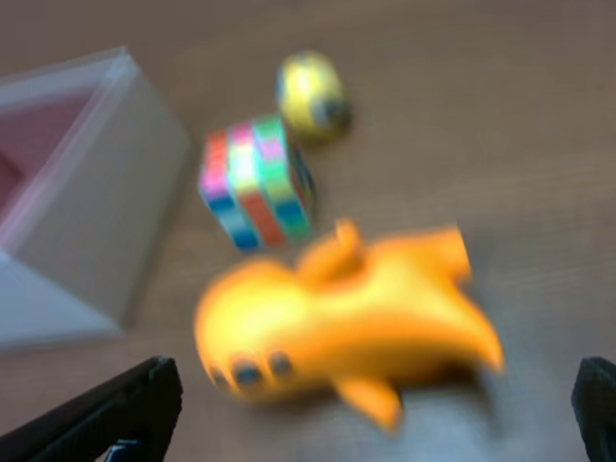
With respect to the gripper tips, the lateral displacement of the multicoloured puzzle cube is seven centimetres left.
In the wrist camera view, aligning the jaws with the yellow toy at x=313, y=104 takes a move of five centimetres left and three centimetres up.
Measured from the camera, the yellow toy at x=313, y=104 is thirty-two centimetres away.
